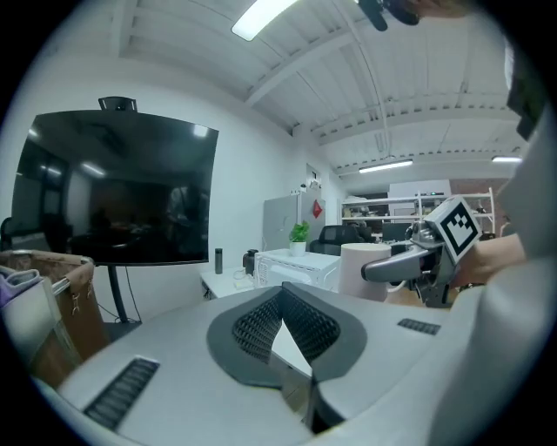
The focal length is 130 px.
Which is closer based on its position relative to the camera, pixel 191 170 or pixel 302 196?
pixel 191 170

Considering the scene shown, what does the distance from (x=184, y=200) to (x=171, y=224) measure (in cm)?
12.1

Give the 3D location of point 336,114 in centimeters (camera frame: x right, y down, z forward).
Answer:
(87.2, -166.8, 160.8)

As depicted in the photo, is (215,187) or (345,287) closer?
(345,287)

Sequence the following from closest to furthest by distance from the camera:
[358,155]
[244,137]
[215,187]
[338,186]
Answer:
[215,187] < [244,137] < [358,155] < [338,186]

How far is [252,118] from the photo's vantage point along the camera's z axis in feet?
4.606

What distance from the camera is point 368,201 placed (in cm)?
312.9

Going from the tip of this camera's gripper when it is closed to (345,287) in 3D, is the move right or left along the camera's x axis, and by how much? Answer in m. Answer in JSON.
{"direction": "right", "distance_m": 0.095}

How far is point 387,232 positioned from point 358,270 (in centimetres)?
304.3

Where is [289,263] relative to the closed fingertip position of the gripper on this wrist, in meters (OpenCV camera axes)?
(0.038, 0.152, 0.524)

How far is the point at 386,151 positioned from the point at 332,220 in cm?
214.7

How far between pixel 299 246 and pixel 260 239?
873 mm

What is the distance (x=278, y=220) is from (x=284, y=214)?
0.104 meters

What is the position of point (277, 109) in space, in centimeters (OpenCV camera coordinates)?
(-4.2, -166.7, 159.1)

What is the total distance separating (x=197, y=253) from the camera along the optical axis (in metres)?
0.561

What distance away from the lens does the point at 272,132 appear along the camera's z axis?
5.463ft

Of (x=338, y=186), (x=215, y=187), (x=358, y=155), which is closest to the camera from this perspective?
(x=215, y=187)

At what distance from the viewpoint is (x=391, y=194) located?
376.4 centimetres

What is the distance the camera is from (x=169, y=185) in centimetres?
47.0

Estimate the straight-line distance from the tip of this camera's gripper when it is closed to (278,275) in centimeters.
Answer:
59.4

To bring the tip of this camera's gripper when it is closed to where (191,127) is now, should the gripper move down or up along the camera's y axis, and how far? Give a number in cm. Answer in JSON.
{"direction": "up", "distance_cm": 53.2}

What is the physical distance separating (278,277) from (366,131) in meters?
2.463

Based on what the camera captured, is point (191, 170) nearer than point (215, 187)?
Yes

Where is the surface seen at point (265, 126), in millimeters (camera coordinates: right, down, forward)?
(-205, -1303, 1560)

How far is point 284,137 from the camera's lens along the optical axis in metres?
1.845

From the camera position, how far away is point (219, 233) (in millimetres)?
1169

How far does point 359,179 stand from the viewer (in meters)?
3.539
